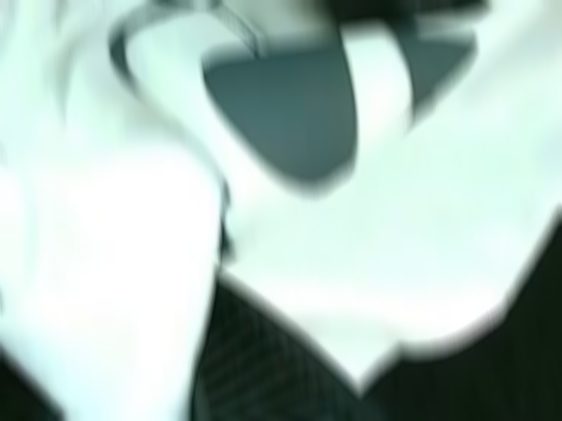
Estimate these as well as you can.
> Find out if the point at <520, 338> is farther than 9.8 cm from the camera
yes
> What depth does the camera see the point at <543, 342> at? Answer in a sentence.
From the viewpoint of this photo, the point at <543, 342> is 21.8 cm away.
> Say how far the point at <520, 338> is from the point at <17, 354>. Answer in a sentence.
The point at <520, 338> and the point at <17, 354> are 16.4 cm apart.
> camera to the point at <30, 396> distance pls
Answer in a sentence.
The distance between the lens and the point at <30, 396> is 9.5 cm.
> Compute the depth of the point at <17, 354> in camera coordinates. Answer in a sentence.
The point at <17, 354> is at a depth of 9.7 cm.
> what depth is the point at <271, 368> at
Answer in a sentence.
The point at <271, 368> sits 10.1 cm from the camera.
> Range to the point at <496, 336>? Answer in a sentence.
Relative to the camera, the point at <496, 336> sits at a depth of 21.6 cm.
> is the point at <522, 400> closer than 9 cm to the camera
no
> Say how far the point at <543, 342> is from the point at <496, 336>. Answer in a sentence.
The 3D distance between the point at <543, 342> and the point at <496, 336> comes to 1.4 cm.
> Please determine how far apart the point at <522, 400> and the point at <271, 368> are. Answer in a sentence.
Going straight from the point at <522, 400> to the point at <271, 368> covers 14.4 cm.
